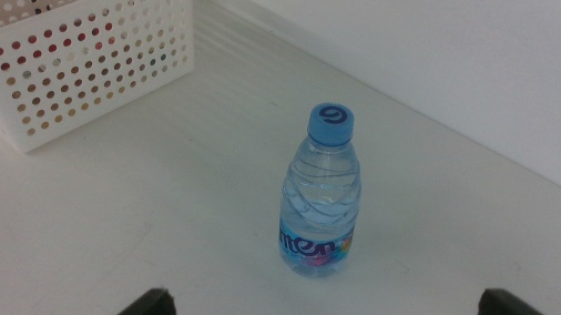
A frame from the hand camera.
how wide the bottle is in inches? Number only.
2.3
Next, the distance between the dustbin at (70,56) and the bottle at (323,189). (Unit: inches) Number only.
11.9
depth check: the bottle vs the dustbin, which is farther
dustbin
